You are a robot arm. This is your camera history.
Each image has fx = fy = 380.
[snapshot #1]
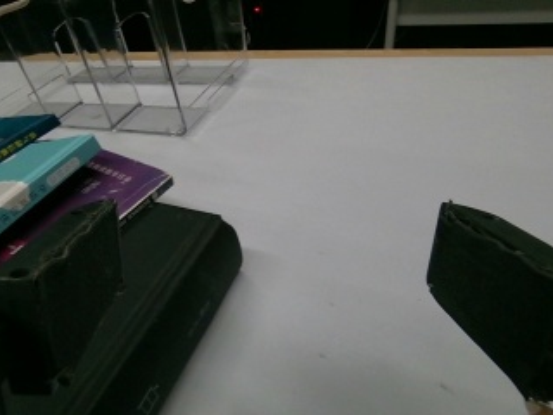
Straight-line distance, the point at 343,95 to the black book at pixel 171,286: 24.9cm.
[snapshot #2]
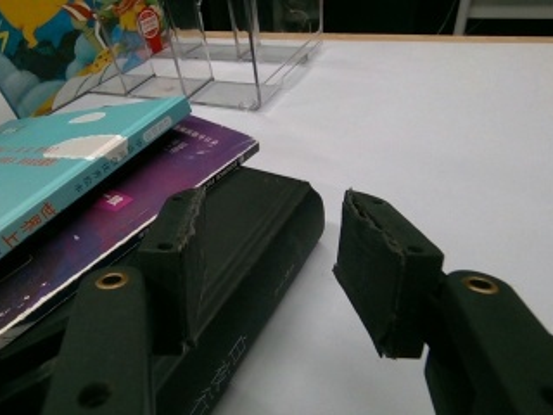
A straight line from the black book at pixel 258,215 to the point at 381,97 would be 19.7cm long.
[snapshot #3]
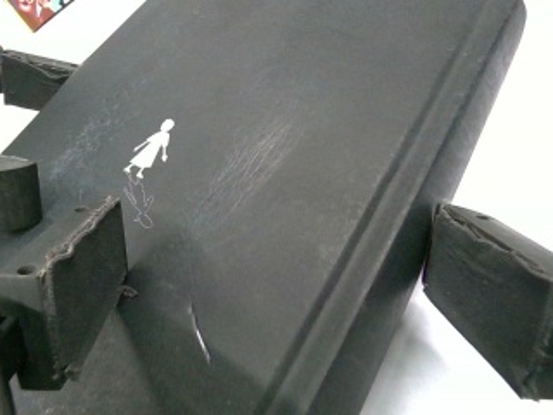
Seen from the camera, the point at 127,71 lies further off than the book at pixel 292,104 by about 3.1cm.
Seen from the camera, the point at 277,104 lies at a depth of 10.2cm.
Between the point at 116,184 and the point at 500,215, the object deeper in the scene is the point at 500,215.
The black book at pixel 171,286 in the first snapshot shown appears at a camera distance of 15.0cm.
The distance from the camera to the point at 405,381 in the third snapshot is 10.7cm.
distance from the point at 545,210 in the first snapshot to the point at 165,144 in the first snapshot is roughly 26.0cm
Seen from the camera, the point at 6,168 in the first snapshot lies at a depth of 19.4cm.
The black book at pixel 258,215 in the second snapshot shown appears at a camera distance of 16.9cm.
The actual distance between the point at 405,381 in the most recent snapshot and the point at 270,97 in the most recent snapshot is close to 8.7cm.
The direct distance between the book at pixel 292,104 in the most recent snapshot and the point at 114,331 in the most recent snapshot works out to 7.1cm.
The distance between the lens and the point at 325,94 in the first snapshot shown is 34.5cm.
